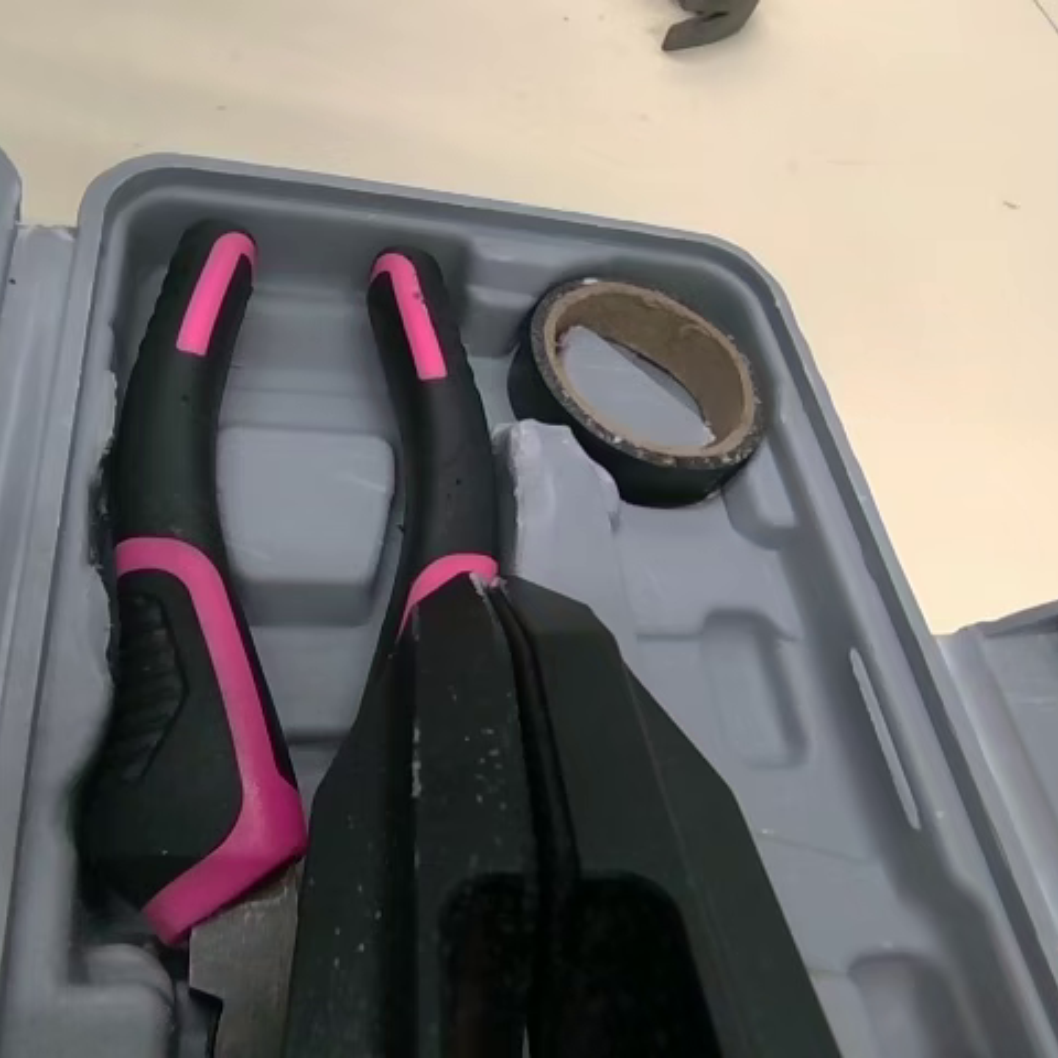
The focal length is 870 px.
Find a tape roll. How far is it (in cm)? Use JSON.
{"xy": [657, 474], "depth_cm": 13.1}
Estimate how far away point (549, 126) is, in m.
0.199
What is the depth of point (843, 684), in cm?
12.4
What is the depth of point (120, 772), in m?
0.088
